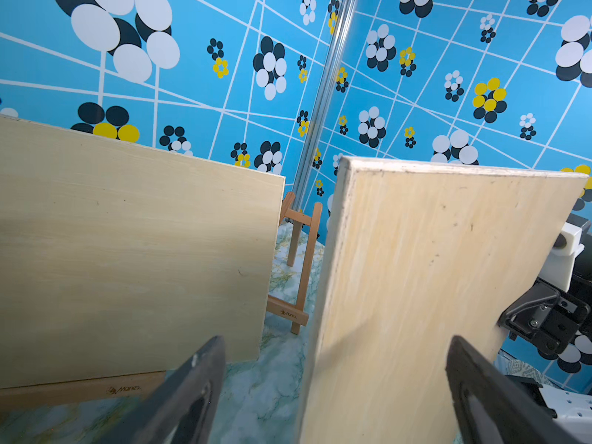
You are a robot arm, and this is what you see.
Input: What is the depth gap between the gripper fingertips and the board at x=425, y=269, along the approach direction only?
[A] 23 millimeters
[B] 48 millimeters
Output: B
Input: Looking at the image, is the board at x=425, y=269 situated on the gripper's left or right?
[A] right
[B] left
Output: A
